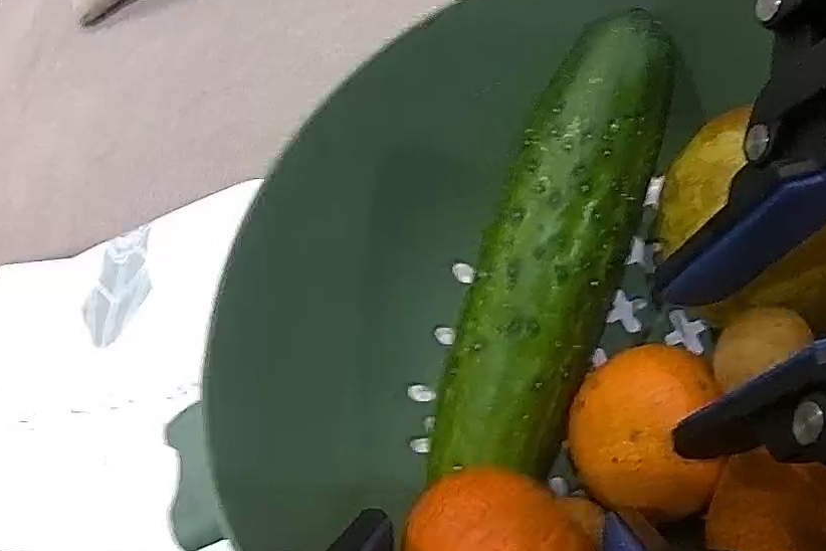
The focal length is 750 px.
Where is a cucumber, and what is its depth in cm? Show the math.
Pixel: (551, 258)
Opposite edges: (486, 230), (621, 271)
Apparent size = sqrt((621 - 486)^2 + (271 - 230)^2) = 141 px
Actual size: about 3.5 cm
Depth = focal length * actual size / apparent size = 750 * 3.5 / 141 = 18.6 cm
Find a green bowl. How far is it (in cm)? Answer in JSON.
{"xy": [339, 290], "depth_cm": 20.0}
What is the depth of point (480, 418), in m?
0.181
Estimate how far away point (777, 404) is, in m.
0.121
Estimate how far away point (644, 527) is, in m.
0.139
